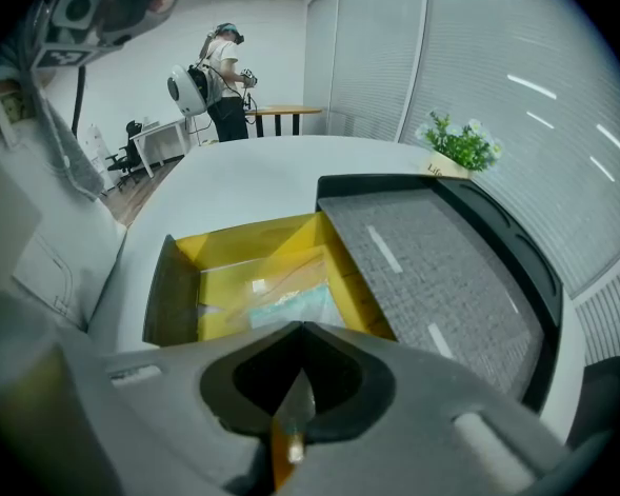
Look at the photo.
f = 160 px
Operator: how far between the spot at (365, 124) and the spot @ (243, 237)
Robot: 137.7 cm
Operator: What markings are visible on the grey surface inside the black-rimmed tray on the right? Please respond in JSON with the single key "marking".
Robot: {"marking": "white dashes"}
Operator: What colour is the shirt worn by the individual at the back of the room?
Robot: The shirt is white.
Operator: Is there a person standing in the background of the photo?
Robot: Yes, a person is standing in the background.
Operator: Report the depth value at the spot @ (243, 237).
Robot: 12.3 cm
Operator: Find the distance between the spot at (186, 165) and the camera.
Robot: 30.8 cm
